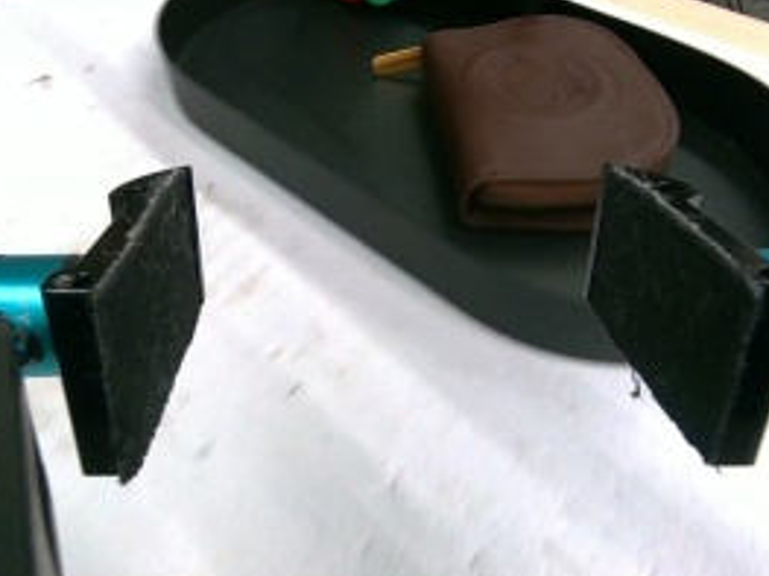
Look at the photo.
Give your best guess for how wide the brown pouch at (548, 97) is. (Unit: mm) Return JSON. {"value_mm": 85}
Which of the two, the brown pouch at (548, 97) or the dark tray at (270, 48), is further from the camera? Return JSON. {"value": "dark tray"}
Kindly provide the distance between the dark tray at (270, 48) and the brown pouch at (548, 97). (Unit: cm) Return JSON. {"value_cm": 15.2}
